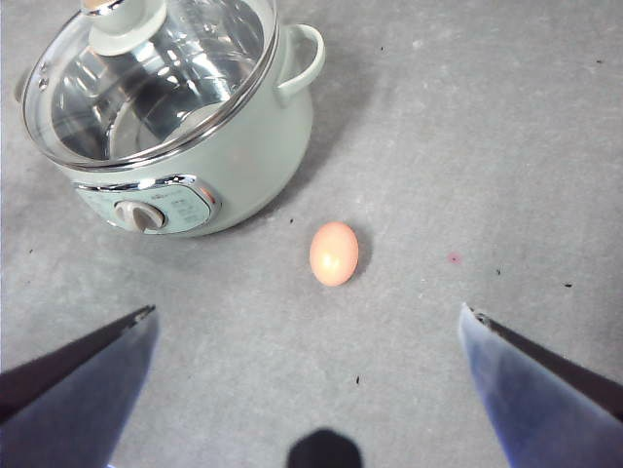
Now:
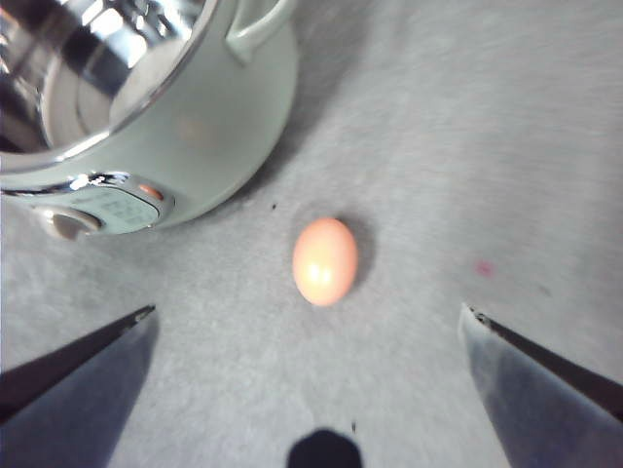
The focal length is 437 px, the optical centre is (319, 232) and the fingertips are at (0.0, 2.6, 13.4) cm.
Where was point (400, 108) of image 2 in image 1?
[388, 150]
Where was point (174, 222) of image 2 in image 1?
[217, 227]
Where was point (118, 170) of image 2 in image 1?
[188, 173]
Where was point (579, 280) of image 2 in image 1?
[521, 262]
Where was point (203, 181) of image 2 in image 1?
[244, 192]
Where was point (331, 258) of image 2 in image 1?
[339, 249]
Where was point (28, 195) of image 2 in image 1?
[112, 191]
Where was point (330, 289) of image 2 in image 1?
[338, 272]
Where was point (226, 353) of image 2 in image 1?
[252, 332]
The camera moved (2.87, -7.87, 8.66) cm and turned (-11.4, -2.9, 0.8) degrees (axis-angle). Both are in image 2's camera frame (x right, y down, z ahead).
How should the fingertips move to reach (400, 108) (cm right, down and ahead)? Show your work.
Match in image 1: (388, 150)
Lens distortion: small
With the camera's turn undone = (388, 150) rotated by (11.4, 2.9, -0.8) degrees = (414, 53)
Parallax in y = 53 - 108 = -55 px
Pixels from centre = 53 - 232 = -179 px
Depth = (focal length * move down - pixels from centre * move ahead) / parallax = (437 * (-7.87) - (-179) * 8.66) / (-55) = (-3439.19 - (-1550.14)) / (-55) = -1889.05 / (-55) = 34.3 cm
Right of the camera = (x - centre x) * depth / focal length = (400 - 319) * 34.3 / 437 = 6.4 cm
Down from the camera = (y - centre y) * depth / focal length = (108 - 232) * 34.3 / 437 = -9.7 cm
Offset = (right, down, depth) - fingertips = (6.4, -9.7, 34.3) - (0.0, 2.6, 13.4) = (6.4, -12.3, 20.9) cm
Between the fingers? no
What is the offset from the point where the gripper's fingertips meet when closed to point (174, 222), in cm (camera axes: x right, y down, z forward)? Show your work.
Match in image 1: (217, 227)
Lens distortion: small
With the camera's turn undone = (217, 227) rotated by (11.4, 2.9, -0.8) degrees = (237, 140)
Parallax in y = 140 - 222 = -82 px
Pixels from centre = 140 - 232 = -92 px
Depth = (focal length * move down - pixels from centre * move ahead) / parallax = (437 * (-7.87) - (-92) * 8.66) / (-82) = (-3439.19 - (-796.72)) / (-82) = -2642.47 / (-82) = 32.2 cm
Right of the camera = (x - centre x) * depth / focal length = (174 - 319) * 32.2 / 437 = -10.7 cm
Down from the camera = (y - centre y) * depth / focal length = (222 - 232) * 32.2 / 437 = -0.7 cm
Offset = (right, down, depth) - fingertips = (-10.7, -0.7, 32.2) - (0.0, 2.6, 13.4) = (-10.7, -3.3, 18.8) cm
Between the fingers? no
